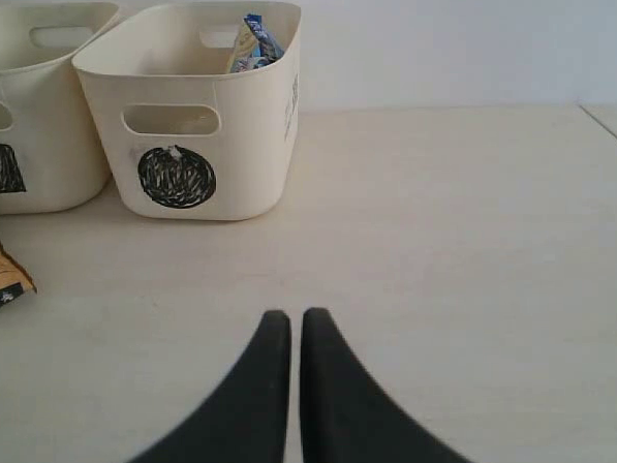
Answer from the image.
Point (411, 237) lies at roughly 45.0 centimetres from the camera.
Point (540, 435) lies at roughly 29.8 centimetres from the camera.
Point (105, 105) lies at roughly 40.2 centimetres from the camera.
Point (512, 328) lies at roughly 36.3 centimetres from the camera.
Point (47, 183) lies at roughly 47.0 centimetres from the camera.
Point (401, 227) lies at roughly 46.1 centimetres from the camera.
